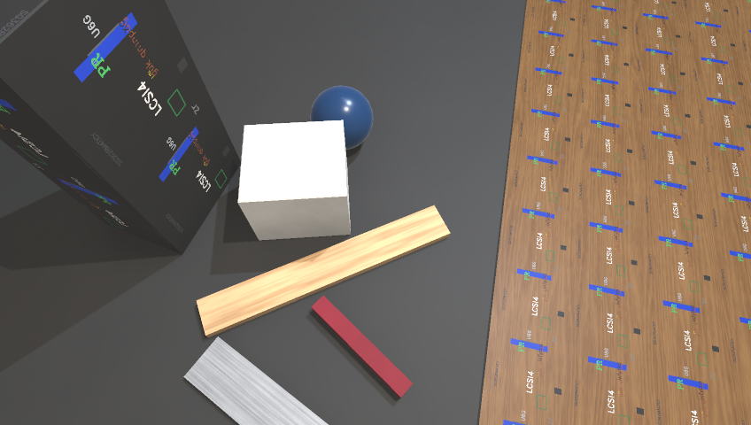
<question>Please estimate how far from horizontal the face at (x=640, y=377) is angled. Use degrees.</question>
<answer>Around 0°.</answer>
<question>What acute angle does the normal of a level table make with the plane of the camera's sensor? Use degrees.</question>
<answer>Around 63°.</answer>
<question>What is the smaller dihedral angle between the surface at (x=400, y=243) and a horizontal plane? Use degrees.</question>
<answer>Around 0°.</answer>
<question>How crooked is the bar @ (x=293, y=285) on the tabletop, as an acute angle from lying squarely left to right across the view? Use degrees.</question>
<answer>Around 24°.</answer>
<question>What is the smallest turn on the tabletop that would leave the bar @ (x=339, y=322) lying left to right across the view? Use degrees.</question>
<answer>Around 44°.</answer>
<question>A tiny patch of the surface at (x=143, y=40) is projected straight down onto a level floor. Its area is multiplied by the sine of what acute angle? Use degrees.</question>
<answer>Around 0°.</answer>
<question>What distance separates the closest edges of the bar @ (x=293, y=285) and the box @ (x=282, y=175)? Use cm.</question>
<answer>Around 0.6 cm.</answer>
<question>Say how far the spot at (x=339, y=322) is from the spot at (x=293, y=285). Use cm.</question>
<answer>Around 4.8 cm.</answer>
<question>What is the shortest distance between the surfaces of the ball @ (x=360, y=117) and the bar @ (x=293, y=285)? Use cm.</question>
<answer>Around 7.8 cm.</answer>
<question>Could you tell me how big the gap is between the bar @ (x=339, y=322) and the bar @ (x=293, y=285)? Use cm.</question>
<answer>Around 0.8 cm.</answer>
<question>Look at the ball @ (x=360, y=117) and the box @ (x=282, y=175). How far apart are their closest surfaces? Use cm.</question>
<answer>Around 0.6 cm.</answer>
